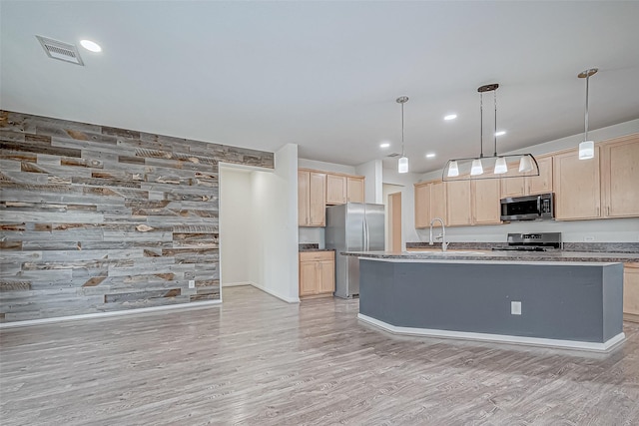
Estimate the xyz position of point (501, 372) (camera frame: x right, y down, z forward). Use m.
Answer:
(1.49, 1.30, 2.51)

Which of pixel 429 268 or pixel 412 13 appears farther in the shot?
pixel 429 268

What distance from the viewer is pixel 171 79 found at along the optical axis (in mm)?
3152

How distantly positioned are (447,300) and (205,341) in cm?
269

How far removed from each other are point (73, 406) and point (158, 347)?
1.07m

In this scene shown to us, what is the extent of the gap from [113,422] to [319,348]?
1739mm

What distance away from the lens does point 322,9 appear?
2.17 m

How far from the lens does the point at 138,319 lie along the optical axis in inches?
167

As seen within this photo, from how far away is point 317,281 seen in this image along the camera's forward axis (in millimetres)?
5762

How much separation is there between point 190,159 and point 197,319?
8.42ft

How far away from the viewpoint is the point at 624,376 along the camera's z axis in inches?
95.7

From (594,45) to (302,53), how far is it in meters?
2.47

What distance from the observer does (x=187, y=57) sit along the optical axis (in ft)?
9.07

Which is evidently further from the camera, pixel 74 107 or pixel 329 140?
pixel 329 140

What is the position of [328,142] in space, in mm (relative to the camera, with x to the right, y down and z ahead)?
(161, -1207, 5250)

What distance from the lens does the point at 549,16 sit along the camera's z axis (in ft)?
7.36

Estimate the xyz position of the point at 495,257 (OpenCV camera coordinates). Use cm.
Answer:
(173, 44, 303)

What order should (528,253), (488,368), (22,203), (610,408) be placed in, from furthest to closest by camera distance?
(22,203) → (528,253) → (488,368) → (610,408)

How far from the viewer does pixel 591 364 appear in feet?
8.70

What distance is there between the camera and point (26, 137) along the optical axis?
13.3 ft

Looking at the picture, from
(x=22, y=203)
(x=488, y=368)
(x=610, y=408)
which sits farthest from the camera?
(x=22, y=203)

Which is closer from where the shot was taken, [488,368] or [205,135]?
[488,368]

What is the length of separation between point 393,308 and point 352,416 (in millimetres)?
1786
